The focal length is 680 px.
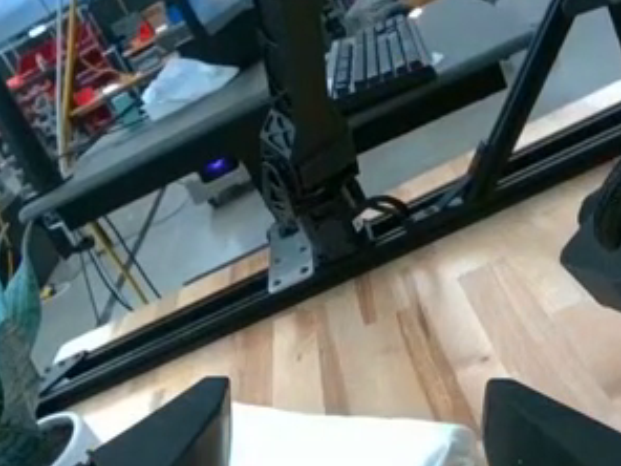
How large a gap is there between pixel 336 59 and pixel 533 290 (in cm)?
72.2

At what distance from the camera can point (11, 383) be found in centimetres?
45.0

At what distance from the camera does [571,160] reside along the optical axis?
0.64 meters

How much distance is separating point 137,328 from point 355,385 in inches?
14.32

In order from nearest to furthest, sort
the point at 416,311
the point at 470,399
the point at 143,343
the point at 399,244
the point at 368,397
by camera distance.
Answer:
the point at 470,399
the point at 368,397
the point at 416,311
the point at 399,244
the point at 143,343

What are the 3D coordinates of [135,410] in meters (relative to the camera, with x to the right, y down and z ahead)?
(-0.168, 0.170, 0.634)

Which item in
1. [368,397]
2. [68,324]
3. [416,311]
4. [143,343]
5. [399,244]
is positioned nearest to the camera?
[368,397]

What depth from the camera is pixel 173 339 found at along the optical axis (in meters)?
0.69

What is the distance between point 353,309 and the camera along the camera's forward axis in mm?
609

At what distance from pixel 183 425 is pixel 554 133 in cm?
67.2

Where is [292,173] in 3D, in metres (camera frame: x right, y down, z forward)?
(-0.016, -0.052, 0.609)

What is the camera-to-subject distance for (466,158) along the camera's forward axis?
77.3 centimetres

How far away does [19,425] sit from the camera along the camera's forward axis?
468mm

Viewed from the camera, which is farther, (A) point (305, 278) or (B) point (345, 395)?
(A) point (305, 278)

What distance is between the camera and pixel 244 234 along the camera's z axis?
3.45 metres

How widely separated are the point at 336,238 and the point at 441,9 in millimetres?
777

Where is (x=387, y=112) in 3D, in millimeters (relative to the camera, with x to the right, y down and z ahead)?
(100, -157, 916)

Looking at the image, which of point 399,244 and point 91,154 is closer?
point 399,244

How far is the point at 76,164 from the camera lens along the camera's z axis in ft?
3.75

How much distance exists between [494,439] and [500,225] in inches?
21.30

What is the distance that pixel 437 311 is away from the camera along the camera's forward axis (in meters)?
0.55

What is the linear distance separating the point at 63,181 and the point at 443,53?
60.8 centimetres

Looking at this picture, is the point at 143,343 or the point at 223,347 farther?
the point at 143,343
